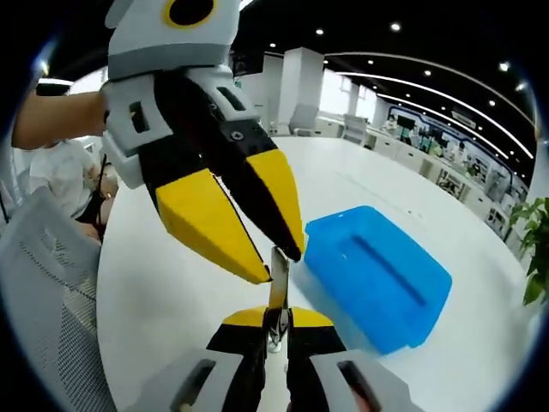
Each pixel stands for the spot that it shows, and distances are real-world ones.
A straight line from the spot at pixel <371, 197> to the spot at pixel <330, 93> would be 513.7 centimeters long.
The scene depth at the spot at pixel <321, 146> is 74.3 centimeters.
The spot at pixel <356, 72> has a depth from the camera of 327.6 centimeters.
The spot at pixel <390, 184> is at a depth of 47.4 centimeters.
Looking through the camera, the spot at pixel <304, 268> is about 20.7 centimeters away.
